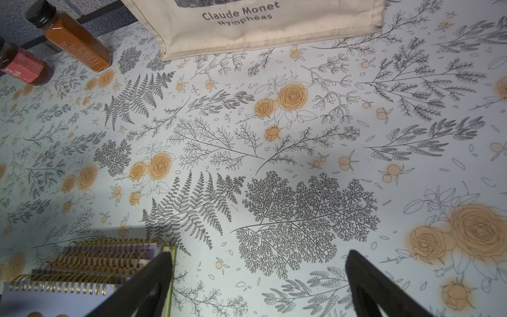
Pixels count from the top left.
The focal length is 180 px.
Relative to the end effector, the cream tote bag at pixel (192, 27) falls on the left.
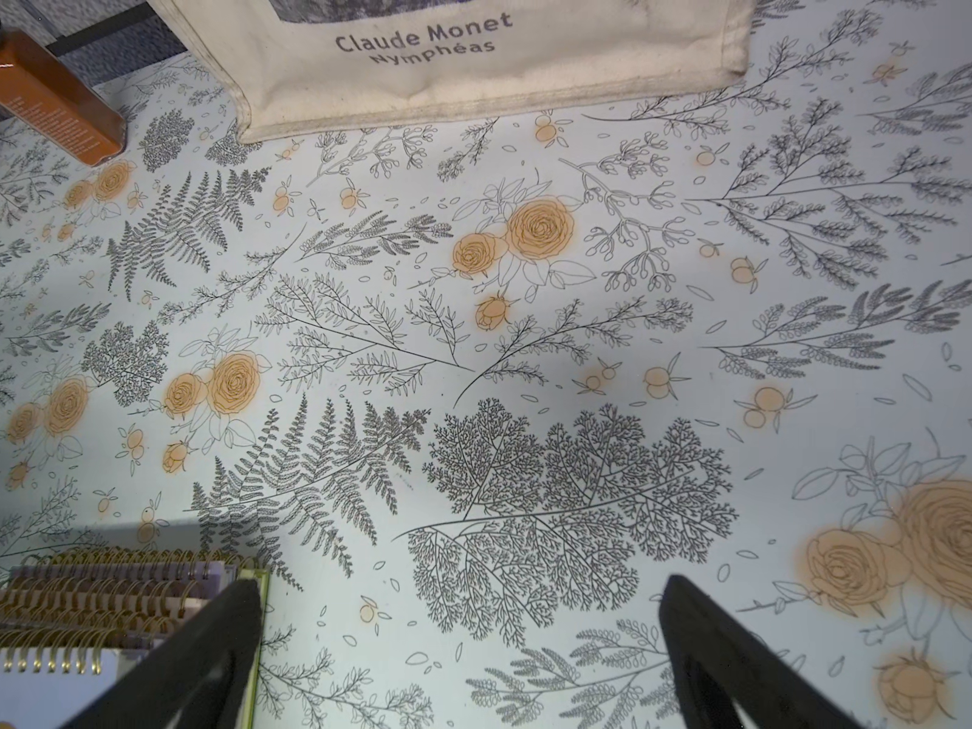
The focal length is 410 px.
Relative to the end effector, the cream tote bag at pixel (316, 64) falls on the left.
